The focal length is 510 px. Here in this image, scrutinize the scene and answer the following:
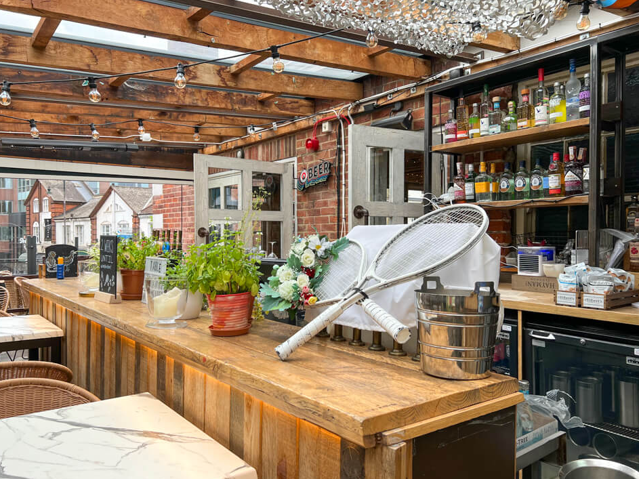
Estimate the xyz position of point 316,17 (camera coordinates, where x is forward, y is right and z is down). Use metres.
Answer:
(2.04, -0.01, -0.88)

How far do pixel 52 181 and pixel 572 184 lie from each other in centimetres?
834

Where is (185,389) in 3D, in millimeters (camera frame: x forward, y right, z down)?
(1364, -356, 398)

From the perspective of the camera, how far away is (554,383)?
7.19 ft

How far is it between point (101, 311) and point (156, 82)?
116 inches

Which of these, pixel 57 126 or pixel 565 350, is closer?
pixel 565 350

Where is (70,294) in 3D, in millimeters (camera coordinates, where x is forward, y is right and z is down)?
(2265, -1094, 241)

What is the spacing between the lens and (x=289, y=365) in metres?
1.06

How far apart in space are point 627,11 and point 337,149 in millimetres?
2354

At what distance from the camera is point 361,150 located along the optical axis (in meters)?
3.47

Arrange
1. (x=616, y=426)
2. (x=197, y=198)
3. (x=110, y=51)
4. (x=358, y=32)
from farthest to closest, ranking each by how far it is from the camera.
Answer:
1. (x=197, y=198)
2. (x=110, y=51)
3. (x=358, y=32)
4. (x=616, y=426)

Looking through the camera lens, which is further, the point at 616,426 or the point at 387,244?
the point at 616,426

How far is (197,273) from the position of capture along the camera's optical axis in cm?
133

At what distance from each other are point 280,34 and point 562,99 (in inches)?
64.3

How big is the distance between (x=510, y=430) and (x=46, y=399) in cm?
123

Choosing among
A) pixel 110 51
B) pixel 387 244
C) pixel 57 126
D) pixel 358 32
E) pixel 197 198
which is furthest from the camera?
pixel 57 126

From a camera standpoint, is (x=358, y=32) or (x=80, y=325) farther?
(x=358, y=32)

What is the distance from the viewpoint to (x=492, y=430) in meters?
0.95

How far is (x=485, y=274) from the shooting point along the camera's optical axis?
110 cm

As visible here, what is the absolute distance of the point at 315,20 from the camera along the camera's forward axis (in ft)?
6.77

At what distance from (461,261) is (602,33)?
2125 millimetres

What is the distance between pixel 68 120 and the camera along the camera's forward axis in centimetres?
505

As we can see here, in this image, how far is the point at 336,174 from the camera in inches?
171
